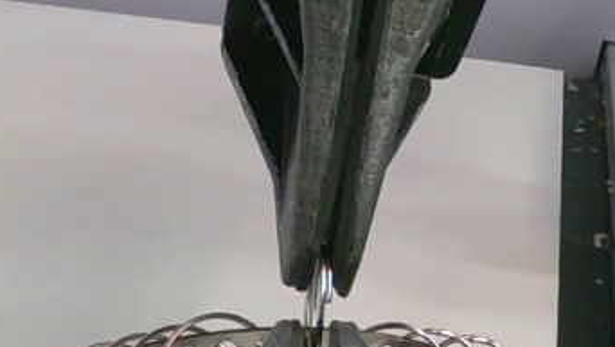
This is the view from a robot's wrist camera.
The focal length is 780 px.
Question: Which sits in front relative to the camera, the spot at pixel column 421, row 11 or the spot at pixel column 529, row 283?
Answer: spot at pixel column 421, row 11

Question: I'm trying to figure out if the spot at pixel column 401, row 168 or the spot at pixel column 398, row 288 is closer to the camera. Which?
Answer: spot at pixel column 398, row 288

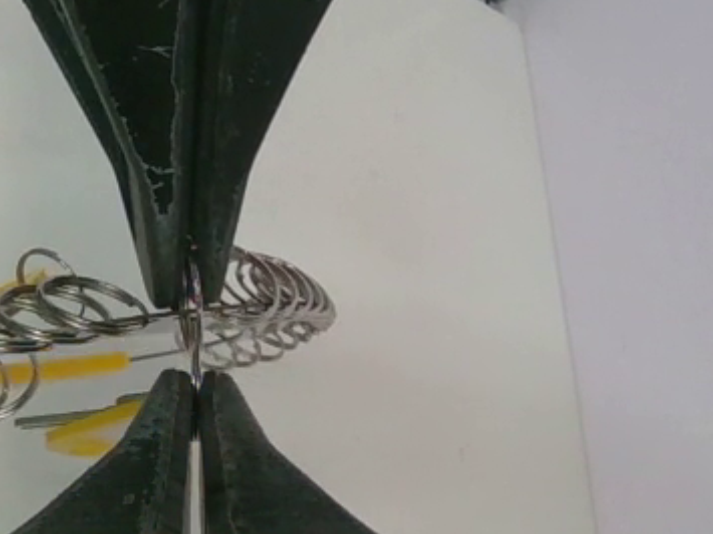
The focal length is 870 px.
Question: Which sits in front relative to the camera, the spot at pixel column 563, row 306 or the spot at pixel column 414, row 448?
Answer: spot at pixel column 414, row 448

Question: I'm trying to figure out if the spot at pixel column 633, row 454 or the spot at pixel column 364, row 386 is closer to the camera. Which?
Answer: spot at pixel column 364, row 386

